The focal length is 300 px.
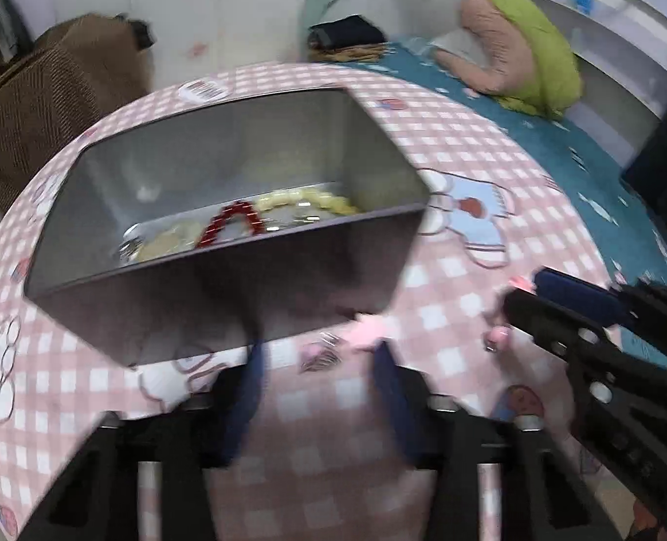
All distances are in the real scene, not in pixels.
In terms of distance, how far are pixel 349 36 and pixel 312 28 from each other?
7.05 inches

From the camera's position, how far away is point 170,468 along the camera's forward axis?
0.158 feet

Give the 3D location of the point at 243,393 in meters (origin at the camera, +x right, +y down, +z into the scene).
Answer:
(-0.027, 0.038, 0.085)

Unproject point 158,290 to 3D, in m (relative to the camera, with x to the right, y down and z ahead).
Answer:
(-0.050, 0.006, 0.076)

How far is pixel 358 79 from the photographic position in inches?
11.95

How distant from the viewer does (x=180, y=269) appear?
0.07 m

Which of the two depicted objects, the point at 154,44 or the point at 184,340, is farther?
the point at 154,44

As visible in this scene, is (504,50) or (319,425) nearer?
(319,425)

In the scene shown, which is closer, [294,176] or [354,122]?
[354,122]

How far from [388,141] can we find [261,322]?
0.278 ft

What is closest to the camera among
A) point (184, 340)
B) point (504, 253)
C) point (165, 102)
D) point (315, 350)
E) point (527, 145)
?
point (184, 340)

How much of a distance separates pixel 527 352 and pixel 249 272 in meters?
0.14

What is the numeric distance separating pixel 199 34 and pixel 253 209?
1391 millimetres

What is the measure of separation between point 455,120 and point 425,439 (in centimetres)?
28.9

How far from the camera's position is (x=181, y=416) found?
6.7 centimetres

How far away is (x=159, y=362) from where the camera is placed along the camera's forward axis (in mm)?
119

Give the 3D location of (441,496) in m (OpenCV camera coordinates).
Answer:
(0.023, 0.046, 0.046)

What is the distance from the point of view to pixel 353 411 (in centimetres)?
11.4

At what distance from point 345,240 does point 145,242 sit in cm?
13.6

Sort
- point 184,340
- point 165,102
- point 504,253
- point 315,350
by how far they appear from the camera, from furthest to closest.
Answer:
1. point 165,102
2. point 504,253
3. point 315,350
4. point 184,340

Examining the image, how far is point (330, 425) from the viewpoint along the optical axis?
11.0 centimetres

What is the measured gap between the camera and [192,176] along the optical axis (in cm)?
14.8

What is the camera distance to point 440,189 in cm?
19.3
